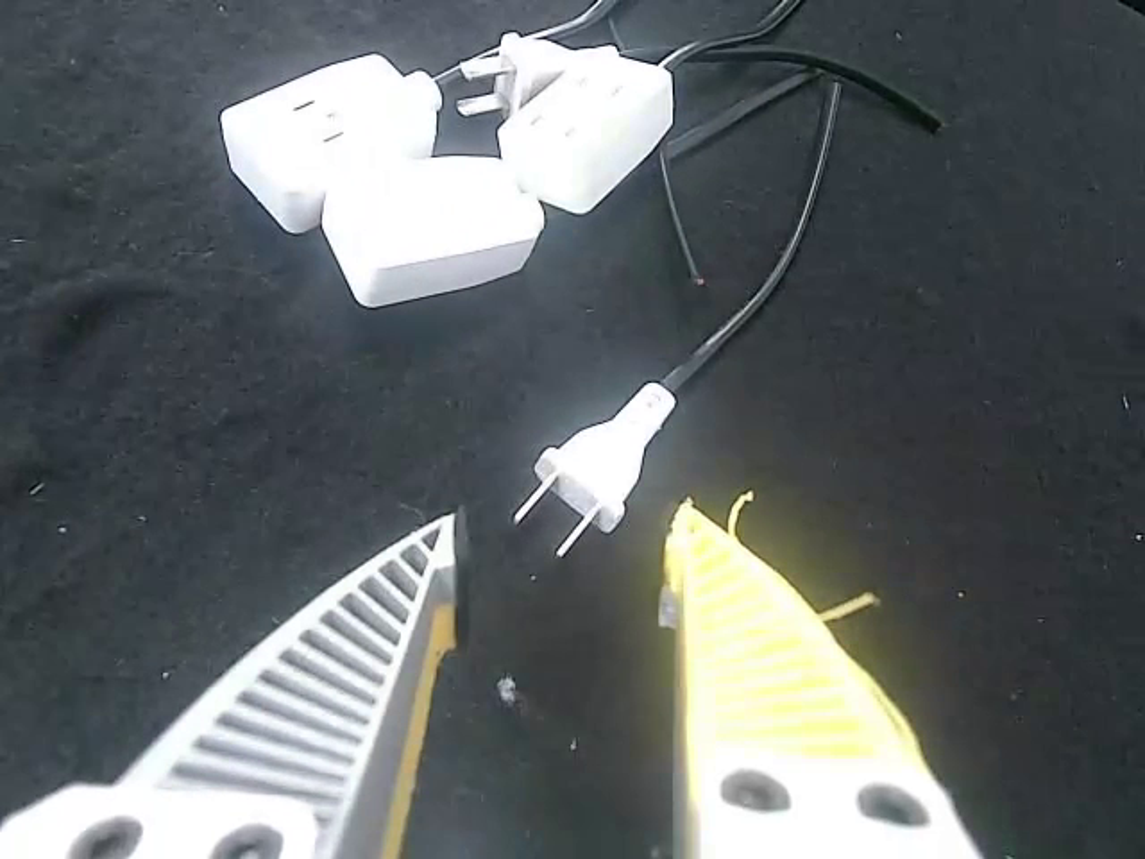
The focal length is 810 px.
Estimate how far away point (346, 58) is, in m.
0.25
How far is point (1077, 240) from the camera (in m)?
0.28
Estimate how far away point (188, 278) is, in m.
0.21
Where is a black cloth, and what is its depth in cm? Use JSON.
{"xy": [224, 430], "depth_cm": 19.2}
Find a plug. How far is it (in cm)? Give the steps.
Location: (591, 473)
Edge pixels: (561, 448), (635, 483)
Apparent size = √((635 − 561)² + (483 − 448)²) = 82 px
Physical size ≈ 2.0 cm
Distance from the camera = focal length × physical size / apparent size = 810 × 2.0 / 82 = 19.8 cm
